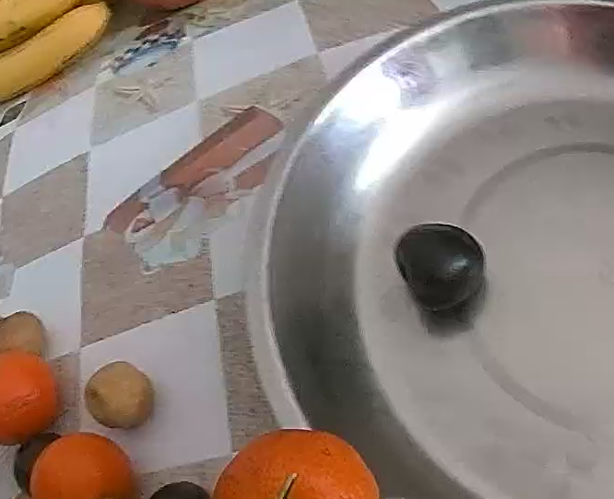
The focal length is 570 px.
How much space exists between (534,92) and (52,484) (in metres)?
0.237

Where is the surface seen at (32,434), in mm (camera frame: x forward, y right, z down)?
(193, -108, 68)

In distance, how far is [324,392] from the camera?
0.524 feet

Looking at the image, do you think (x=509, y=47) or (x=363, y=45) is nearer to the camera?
(x=509, y=47)

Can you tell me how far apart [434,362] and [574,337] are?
0.155 feet

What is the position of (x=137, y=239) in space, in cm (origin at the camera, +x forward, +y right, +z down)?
(24.8, -7.6, -0.6)

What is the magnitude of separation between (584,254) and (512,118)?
0.068 metres

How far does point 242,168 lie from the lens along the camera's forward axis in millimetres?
250

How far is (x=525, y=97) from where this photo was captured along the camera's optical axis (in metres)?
0.220

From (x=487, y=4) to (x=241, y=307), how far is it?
16.2 centimetres

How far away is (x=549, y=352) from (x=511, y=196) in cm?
6.2

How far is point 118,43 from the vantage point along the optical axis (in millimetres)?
364

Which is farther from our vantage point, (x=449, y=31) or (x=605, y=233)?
(x=449, y=31)

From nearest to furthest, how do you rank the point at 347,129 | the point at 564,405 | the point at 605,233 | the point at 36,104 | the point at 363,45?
the point at 564,405, the point at 605,233, the point at 347,129, the point at 363,45, the point at 36,104

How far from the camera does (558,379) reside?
0.160 m

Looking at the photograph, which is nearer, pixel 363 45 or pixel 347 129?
pixel 347 129

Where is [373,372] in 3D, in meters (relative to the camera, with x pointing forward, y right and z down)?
(0.175, 0.021, 0.039)

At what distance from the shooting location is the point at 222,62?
0.983 feet

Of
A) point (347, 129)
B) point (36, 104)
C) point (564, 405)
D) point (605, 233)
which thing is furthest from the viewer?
point (36, 104)

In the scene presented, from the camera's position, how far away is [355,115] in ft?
0.695

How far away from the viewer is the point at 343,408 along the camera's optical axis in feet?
0.521

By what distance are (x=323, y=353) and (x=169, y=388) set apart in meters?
0.067

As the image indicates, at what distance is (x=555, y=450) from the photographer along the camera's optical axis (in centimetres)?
14.9
